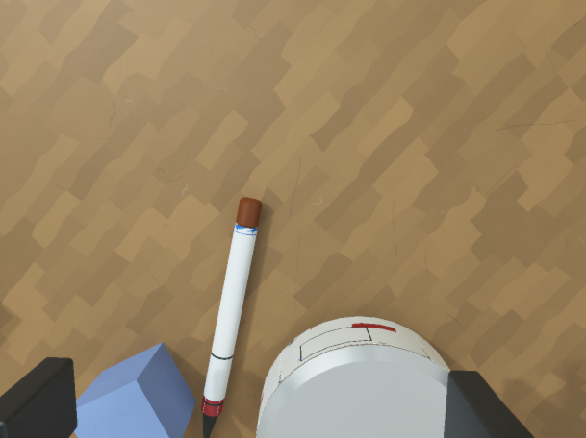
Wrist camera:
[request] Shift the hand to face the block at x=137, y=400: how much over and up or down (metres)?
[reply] Jog 0.048 metres left and 0.022 metres down.
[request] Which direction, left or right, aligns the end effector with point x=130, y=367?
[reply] I'd say left.
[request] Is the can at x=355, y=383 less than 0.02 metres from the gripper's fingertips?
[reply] no
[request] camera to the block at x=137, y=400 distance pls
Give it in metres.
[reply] Looks like 0.154 metres.
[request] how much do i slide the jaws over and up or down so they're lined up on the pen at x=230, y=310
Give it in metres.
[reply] The move is 0.016 metres left and 0.004 metres up.
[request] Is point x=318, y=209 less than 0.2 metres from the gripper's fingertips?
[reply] yes
